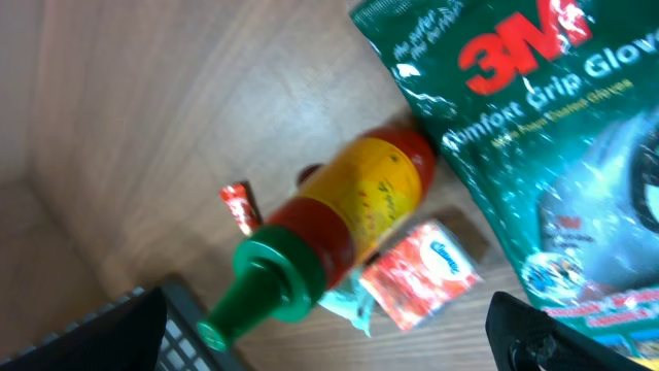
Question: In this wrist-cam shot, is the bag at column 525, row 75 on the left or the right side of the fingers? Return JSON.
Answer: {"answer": "right"}

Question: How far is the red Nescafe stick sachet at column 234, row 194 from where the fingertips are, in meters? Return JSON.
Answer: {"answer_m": 0.277}

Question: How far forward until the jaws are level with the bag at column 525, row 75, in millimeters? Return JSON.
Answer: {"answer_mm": 111}

